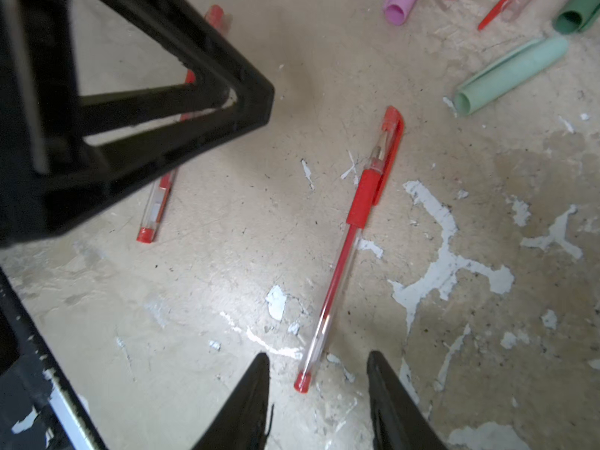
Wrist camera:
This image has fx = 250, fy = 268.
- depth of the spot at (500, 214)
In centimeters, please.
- Its depth is about 12.5 cm.
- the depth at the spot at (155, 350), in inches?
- 6.1 in or so.
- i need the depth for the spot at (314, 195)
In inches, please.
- Around 5.8 in.
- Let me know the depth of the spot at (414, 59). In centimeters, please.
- I'd estimate 14.5 cm.
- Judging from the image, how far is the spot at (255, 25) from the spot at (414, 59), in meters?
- I'd say 0.105 m.
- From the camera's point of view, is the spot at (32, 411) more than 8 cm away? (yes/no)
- Yes
